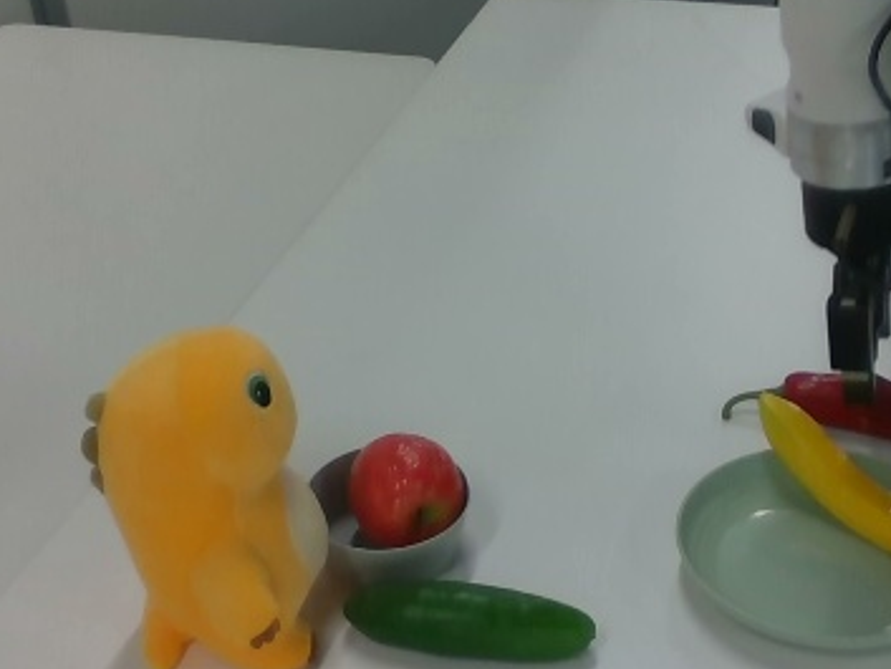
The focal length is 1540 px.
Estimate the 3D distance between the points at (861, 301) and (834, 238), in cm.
4.6
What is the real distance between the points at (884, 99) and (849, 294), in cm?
13.6
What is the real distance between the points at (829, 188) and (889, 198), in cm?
4.0
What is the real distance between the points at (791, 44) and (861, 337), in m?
0.201
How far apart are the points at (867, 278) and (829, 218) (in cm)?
5.0
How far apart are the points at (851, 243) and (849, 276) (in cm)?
2.8
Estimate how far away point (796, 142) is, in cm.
99.5
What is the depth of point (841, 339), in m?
1.029
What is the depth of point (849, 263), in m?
1.026
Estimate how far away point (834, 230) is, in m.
1.017
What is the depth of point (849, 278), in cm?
103.4
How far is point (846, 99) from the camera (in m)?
0.950
